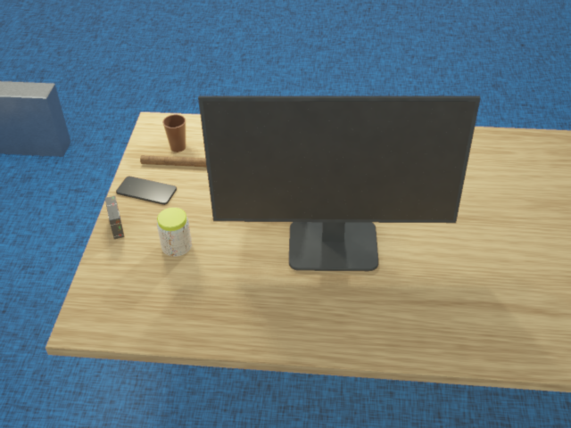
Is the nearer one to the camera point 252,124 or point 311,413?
point 252,124

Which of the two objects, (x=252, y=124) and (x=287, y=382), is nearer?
(x=252, y=124)

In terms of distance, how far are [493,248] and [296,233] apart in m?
0.492

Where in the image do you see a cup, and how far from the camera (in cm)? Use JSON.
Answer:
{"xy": [176, 132], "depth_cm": 207.5}

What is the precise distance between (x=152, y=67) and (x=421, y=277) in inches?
99.82

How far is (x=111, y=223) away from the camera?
1844 millimetres

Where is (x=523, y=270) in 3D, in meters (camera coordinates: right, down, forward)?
(0.572, 0.136, 1.779)

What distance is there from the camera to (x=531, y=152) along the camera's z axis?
210.3cm

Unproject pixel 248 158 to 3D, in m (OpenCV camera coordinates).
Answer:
(-0.083, -0.125, 1.656)

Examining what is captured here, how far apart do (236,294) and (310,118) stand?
460 millimetres

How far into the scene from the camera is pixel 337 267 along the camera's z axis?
1784mm

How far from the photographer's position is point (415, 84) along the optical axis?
373.1 centimetres

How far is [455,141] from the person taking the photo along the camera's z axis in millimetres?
1606

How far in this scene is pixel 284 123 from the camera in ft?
5.204

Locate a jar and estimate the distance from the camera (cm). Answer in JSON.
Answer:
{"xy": [174, 232], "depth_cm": 177.5}

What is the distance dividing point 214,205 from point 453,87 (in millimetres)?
2272

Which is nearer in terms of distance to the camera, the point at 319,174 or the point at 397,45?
the point at 319,174

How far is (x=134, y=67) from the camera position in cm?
389.7

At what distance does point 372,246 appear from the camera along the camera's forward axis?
6.015ft
